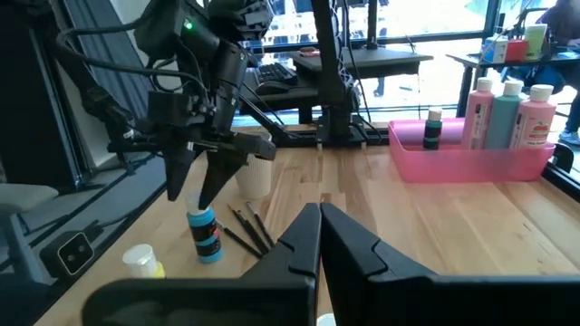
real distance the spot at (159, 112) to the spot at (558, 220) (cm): 55
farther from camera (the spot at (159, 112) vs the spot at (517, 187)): spot at (517, 187)
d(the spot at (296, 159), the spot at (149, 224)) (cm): 33
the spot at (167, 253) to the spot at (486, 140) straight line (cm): 60
